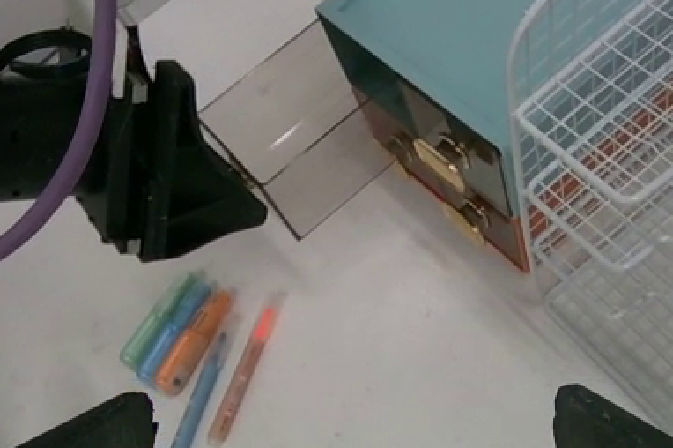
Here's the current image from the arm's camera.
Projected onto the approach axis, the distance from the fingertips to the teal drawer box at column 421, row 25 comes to 29.1 centimetres.
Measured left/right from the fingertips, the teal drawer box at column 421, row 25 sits 3.2 centimetres to the right.
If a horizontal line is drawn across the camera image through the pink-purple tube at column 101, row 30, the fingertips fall below it.
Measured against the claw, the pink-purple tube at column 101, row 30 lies left.
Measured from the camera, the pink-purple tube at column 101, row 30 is 25.1 centimetres away.
